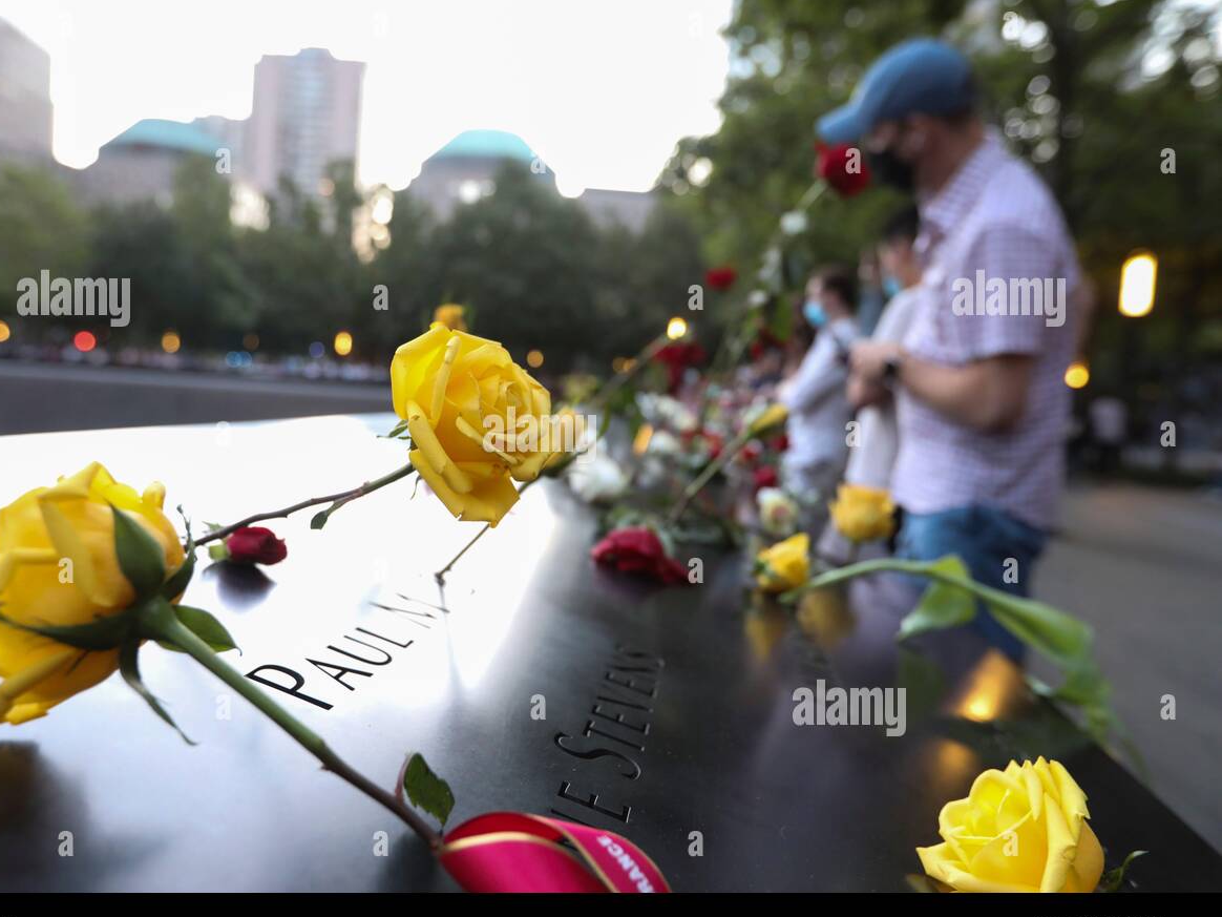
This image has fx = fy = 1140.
<question>What's the camera's distance to the man in blue cap at [970, 322]?</question>
<answer>Roughly 169 centimetres.</answer>
